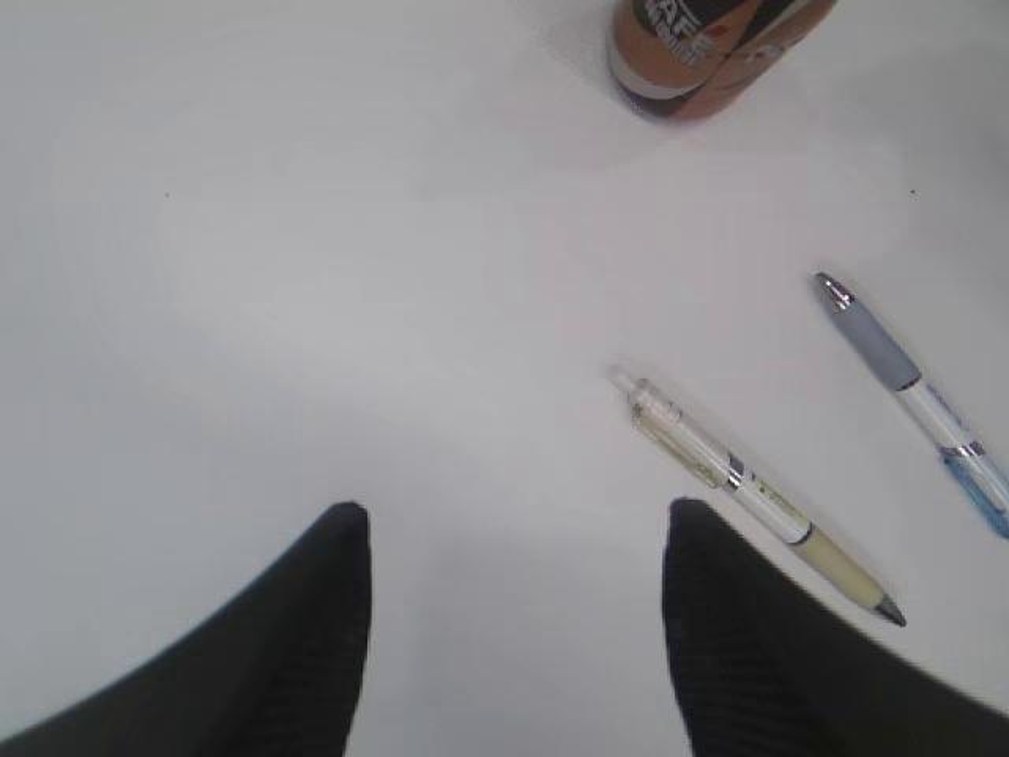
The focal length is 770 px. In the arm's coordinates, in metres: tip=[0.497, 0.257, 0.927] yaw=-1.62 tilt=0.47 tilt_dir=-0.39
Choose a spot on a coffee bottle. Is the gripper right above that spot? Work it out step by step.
Coffee bottle: at (685, 55)
Going straight down, the gripper lands at: (437, 474)
Offset right in the picture ≈ 0.074 m
Offset up in the picture ≈ 0.138 m
Picture right, in the arm's axes = (cos(yaw), sin(yaw)) = (cos(-1.62), sin(-1.62)) = (-0.049, -0.999)
Picture up, in the arm's axes = (-sin(yaw), cos(yaw)) = (0.999, -0.049)
Move = offset right * picture right + offset up * picture up = 0.074 * (-0.049, -0.999) + 0.138 * (0.999, -0.049) = (0.134, -0.081) m
Goal = tip + move = (0.497, 0.257) + (0.134, -0.081) = (0.631, 0.176) m
Distance to move = sqrt(0.134^2 + (-0.081)^2) = 0.157 m
Lined up (within 0.02 m)? 0.157 >= 0.02, so no
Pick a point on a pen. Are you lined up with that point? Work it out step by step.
Pen: at (664, 421)
Going straight down, the gripper lands at: (437, 474)
Offset right in the picture ≈ 0.083 m
Offset up in the picture ≈ 0.019 m
Picture right, in the arm's axes = (cos(yaw), sin(yaw)) = (cos(-1.62), sin(-1.62)) = (-0.049, -0.999)
Picture up, in the arm's axes = (-sin(yaw), cos(yaw)) = (0.999, -0.049)
Move = offset right * picture right + offset up * picture up = 0.083 * (-0.049, -0.999) + 0.019 * (0.999, -0.049) = (0.015, -0.084) m
Goal = tip + move = (0.497, 0.257) + (0.015, -0.084) = (0.512, 0.173) m
Distance to move = sqrt(0.015^2 + (-0.084)^2) = 0.085 m
Lined up (within 0.02 m)? 0.085 >= 0.02, so no
